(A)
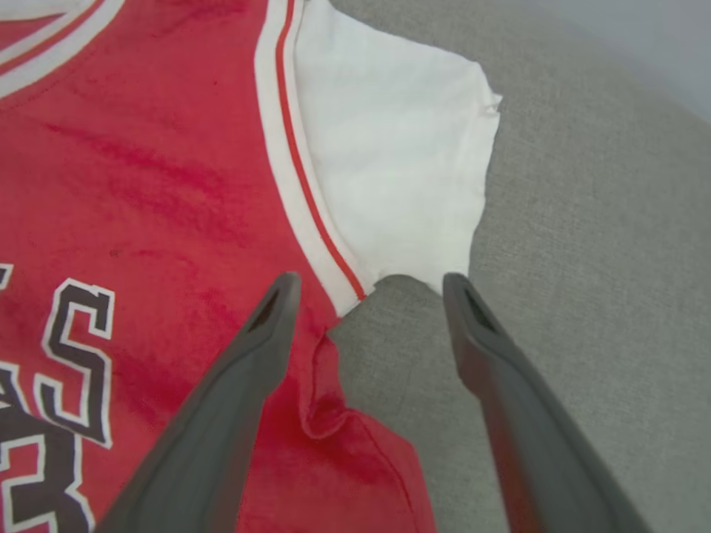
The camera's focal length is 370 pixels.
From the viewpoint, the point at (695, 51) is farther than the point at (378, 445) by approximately 18.1cm.
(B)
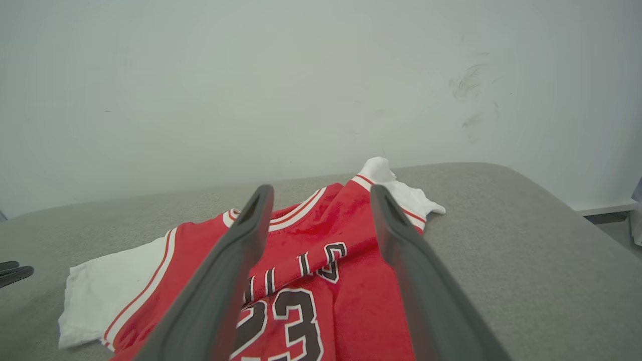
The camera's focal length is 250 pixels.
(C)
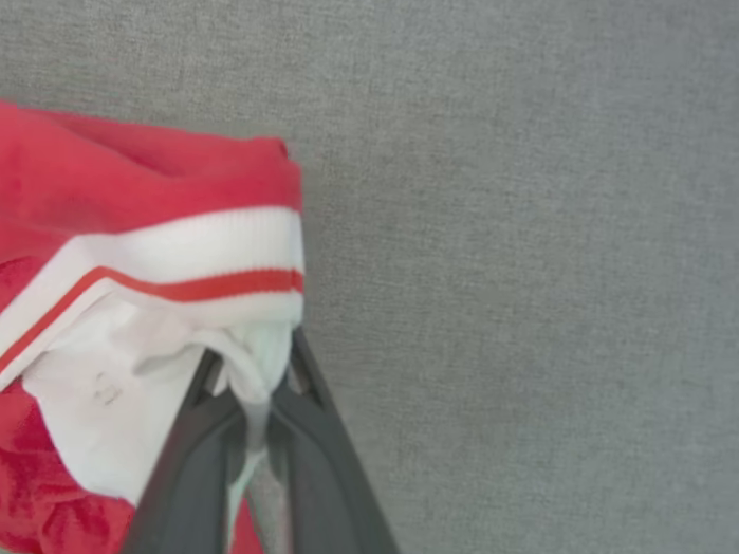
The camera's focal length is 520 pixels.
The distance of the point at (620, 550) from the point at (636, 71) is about 20.9cm.
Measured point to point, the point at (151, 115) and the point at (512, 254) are 15.6cm apart.
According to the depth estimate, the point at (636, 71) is 24.5cm from the camera.
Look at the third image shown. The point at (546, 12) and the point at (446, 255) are 10.9cm apart.
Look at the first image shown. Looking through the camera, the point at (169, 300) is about 14.8cm away.
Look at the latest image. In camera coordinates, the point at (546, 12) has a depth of 23.5cm.
